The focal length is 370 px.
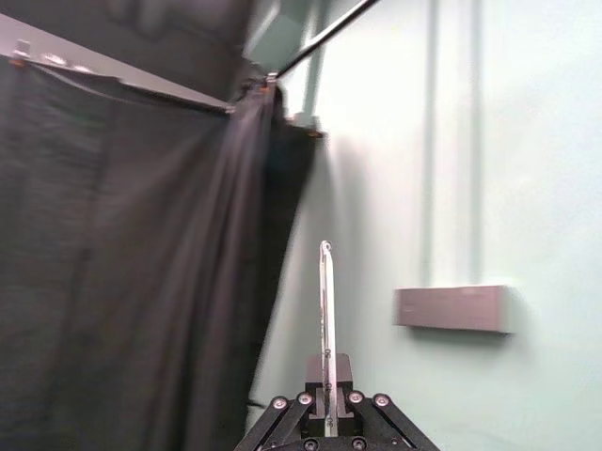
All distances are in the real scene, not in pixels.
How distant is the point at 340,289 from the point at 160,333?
571mm

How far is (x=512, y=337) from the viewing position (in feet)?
2.22

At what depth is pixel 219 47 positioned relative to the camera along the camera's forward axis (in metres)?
3.04

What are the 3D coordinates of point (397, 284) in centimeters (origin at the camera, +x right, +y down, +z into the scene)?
(23.8, 13.6, 95.1)

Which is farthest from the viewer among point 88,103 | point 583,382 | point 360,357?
point 88,103

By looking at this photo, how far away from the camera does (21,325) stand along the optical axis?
40.41 inches

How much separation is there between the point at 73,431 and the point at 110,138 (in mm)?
886

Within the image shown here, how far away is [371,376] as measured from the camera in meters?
0.96

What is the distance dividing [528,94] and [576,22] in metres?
0.14

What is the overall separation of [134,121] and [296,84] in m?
0.78

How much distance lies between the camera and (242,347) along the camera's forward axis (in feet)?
3.22

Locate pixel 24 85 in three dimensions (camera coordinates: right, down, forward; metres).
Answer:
(-0.879, -0.461, 1.153)

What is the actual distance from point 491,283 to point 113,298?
3.392ft

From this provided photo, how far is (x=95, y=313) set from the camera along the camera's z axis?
1.09 metres

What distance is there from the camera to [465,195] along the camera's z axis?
0.83 m

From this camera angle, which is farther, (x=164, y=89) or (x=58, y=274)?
(x=164, y=89)

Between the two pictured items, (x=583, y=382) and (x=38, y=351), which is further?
(x=38, y=351)

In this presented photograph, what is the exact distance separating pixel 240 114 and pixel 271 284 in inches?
23.53

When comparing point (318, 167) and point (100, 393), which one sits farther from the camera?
point (318, 167)

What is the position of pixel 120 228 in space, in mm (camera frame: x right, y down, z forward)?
(-580, -9, 1164)

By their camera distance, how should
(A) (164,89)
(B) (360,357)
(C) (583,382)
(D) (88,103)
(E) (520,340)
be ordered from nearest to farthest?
(C) (583,382) < (E) (520,340) < (B) (360,357) < (D) (88,103) < (A) (164,89)

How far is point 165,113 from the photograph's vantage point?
129.8cm

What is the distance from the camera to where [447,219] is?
86.2 cm
